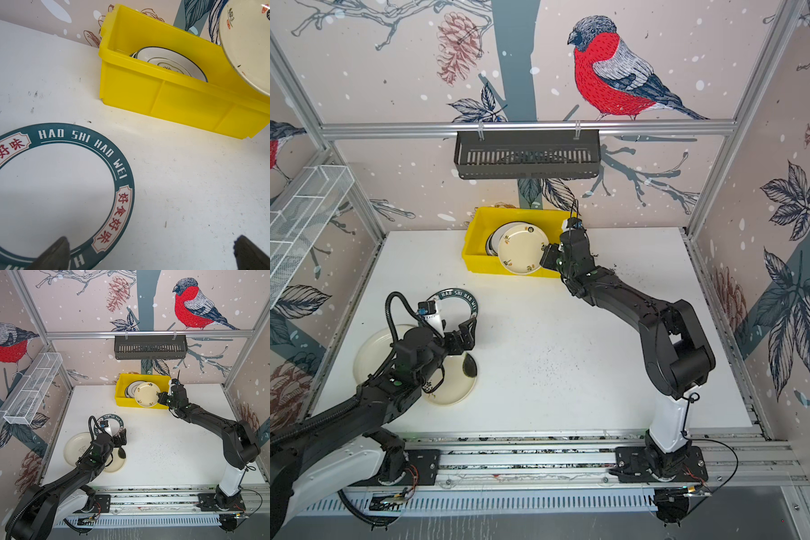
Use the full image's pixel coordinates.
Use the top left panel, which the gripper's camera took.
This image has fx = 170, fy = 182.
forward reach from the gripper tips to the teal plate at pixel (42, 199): 8.7cm
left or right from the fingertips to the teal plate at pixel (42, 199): Left
